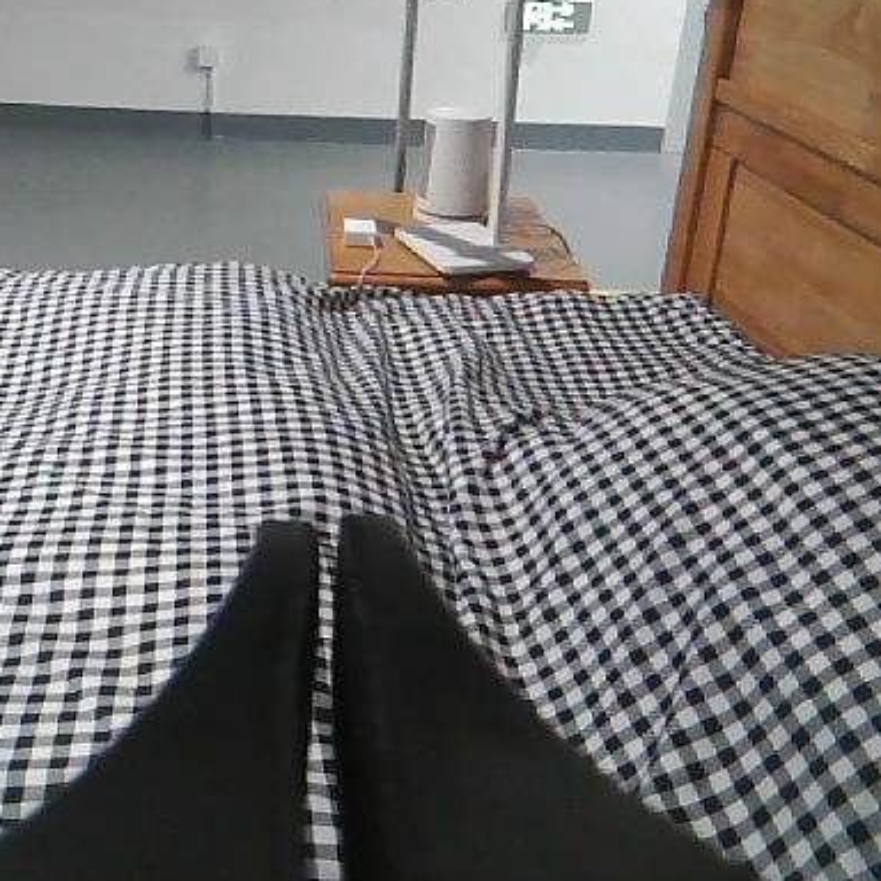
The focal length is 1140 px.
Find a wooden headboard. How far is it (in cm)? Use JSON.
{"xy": [868, 193], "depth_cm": 113.6}
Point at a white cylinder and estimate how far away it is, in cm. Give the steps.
Position in the image: (460, 136)
Edge pixels: (451, 219), (460, 109)
Apparent span = √((460 − 451)² + (219 − 109)²) = 110 px
Actual span ≈ 18.6 cm
Distance = focal length × actual span ÷ apparent span = 1140 × 18.6 ÷ 110 = 192.8 cm
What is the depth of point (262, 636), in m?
0.092
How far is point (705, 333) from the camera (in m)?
1.411
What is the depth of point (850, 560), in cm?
68.8
